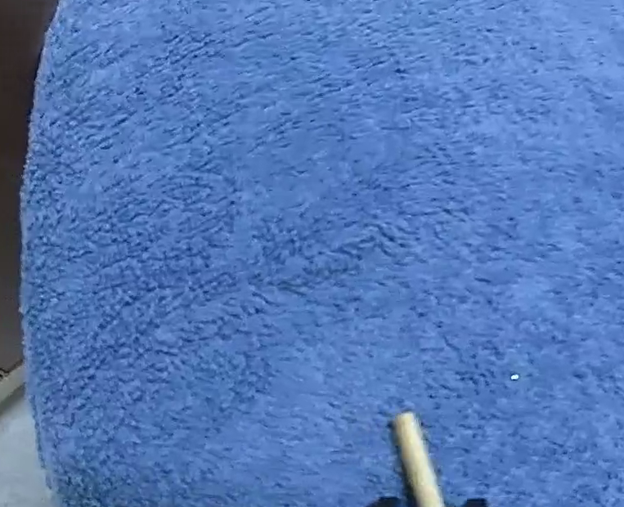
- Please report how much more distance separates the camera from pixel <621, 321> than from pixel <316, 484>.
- ~26 mm
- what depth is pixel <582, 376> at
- ~126 mm
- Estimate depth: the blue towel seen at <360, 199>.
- ~143 mm
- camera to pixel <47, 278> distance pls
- ~127 mm
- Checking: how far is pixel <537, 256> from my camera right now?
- ~141 mm
